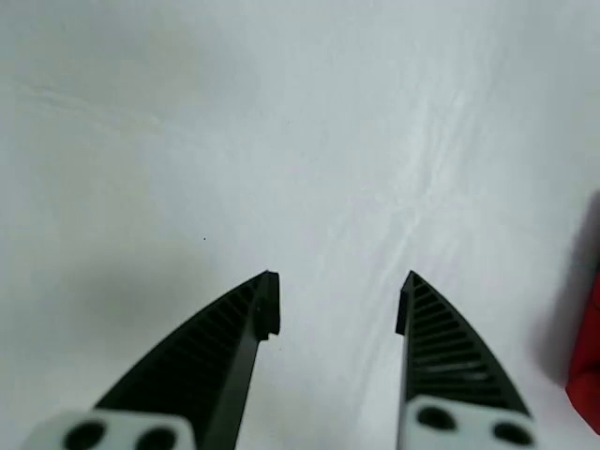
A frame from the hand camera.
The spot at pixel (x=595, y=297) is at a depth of 22.3 cm.
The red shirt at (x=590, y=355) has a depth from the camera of 22.4 cm.
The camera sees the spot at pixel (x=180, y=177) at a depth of 23.6 cm.
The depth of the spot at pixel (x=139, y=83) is 22.8 cm.
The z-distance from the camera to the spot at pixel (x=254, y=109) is 22.6 cm.
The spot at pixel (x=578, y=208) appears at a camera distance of 22.2 cm.
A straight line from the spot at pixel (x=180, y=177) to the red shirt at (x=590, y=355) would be 24.1 cm long.
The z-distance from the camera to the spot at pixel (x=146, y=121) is 23.2 cm.
